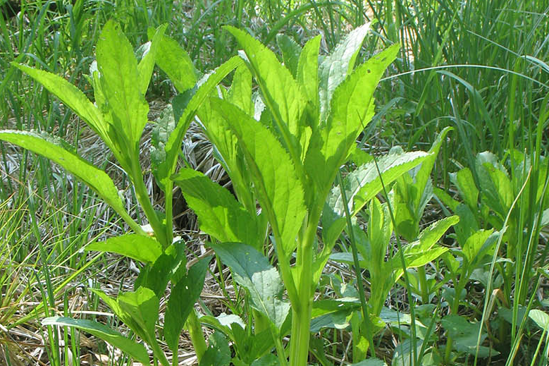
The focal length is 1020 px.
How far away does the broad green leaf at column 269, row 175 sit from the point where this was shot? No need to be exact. I'd say 29 inches.
